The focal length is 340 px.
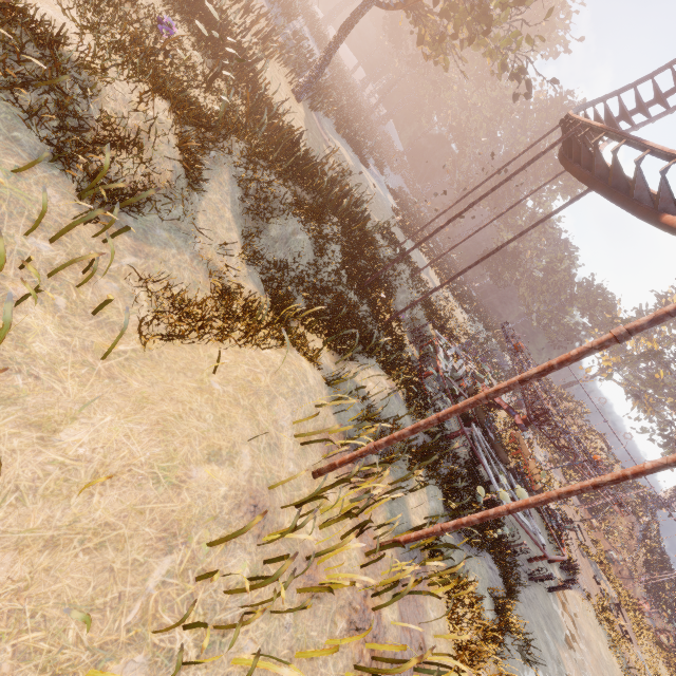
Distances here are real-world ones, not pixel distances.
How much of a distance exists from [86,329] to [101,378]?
907mm

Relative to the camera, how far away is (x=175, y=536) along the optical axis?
388 centimetres

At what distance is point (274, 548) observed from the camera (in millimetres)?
4770

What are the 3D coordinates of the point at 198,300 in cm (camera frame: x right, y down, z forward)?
(-303, -81, 732)

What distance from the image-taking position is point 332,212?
45.4 feet

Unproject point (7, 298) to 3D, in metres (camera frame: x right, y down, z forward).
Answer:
(-3.35, -0.40, 3.43)

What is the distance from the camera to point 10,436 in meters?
3.60

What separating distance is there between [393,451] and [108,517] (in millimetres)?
7677

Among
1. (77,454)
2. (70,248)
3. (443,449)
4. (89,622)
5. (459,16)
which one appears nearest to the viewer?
(89,622)

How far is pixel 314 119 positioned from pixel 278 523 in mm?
24992

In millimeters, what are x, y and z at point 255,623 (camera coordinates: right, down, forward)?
(-1001, 3451, 4082)

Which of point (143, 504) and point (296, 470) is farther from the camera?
point (296, 470)

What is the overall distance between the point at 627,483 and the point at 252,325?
158 feet

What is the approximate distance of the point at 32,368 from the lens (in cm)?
417

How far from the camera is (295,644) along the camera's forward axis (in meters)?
4.44

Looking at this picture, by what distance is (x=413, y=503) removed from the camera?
9.65m

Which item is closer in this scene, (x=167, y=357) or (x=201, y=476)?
(x=201, y=476)

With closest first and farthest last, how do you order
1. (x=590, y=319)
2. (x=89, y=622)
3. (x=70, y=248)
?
(x=89, y=622)
(x=70, y=248)
(x=590, y=319)

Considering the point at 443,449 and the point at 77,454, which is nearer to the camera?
the point at 77,454

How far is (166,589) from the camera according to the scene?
3561 millimetres

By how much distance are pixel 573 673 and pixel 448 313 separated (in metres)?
21.7

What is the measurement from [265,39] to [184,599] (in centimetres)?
2275

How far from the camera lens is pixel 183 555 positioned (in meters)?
3.83
